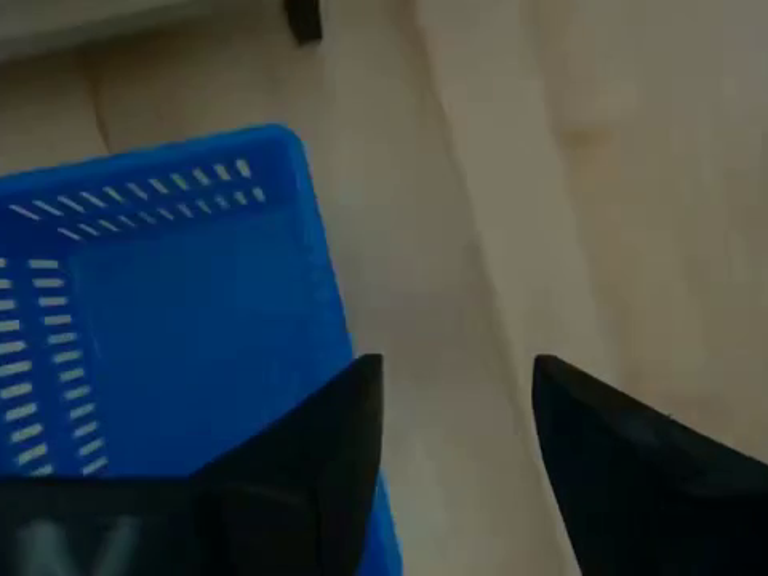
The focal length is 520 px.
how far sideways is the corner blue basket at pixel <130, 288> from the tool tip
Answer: The left-right offset of the corner blue basket at pixel <130, 288> with respect to the end effector is 0.125 metres left.
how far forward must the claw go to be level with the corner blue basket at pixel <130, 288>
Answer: Looking down the gripper's axis, the fingertips are behind the corner blue basket at pixel <130, 288> by 0.096 metres.
